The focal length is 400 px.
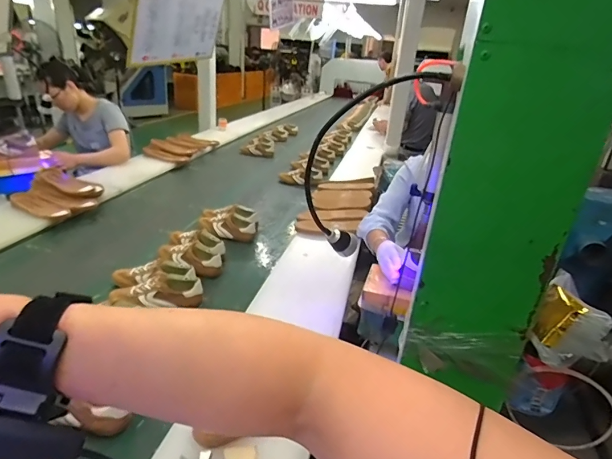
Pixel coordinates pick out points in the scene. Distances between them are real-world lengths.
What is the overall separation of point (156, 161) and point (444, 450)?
2364 millimetres

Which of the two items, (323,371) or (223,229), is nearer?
(323,371)

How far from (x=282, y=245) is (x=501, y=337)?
1009 mm

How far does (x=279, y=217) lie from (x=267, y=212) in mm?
67

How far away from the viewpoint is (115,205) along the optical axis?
167.9 cm

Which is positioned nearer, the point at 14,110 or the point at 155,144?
the point at 14,110

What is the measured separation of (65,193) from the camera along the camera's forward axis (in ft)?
5.248

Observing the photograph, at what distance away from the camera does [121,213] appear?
164.3cm

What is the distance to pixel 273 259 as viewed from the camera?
4.654 feet

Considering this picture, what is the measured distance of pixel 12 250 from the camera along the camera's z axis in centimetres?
133.4

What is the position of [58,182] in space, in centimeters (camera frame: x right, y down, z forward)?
(-103.2, -19.6, 165.5)

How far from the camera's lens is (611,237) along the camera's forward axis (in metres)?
1.709

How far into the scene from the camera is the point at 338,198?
184.6cm

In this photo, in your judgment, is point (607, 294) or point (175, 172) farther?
point (175, 172)

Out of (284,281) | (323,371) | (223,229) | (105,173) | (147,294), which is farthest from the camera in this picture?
(105,173)

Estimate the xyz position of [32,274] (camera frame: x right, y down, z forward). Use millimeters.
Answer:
(-855, 140, 1237)

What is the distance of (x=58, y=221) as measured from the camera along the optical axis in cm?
149.0

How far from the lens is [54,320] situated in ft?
0.730

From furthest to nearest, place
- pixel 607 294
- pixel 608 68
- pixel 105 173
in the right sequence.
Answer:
pixel 105 173 > pixel 607 294 > pixel 608 68

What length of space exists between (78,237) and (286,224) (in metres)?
0.867

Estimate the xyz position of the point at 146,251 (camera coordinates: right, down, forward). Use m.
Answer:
(-0.578, 0.082, 1.438)

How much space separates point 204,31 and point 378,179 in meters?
1.074

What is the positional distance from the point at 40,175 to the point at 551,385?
1901mm
